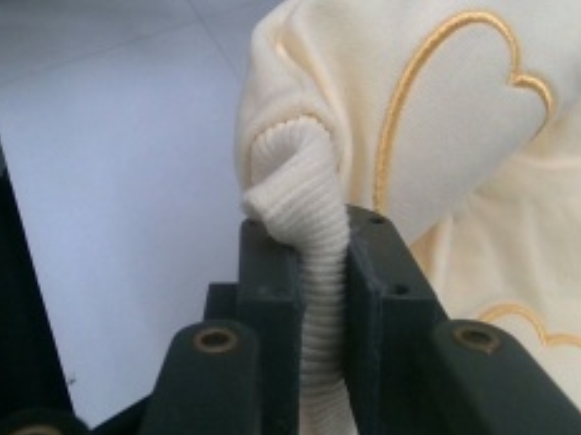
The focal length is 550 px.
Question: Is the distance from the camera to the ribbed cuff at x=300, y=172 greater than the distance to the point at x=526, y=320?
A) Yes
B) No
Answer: B

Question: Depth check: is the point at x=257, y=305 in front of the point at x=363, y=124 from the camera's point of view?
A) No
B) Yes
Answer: B

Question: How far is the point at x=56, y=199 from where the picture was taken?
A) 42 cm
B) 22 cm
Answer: B

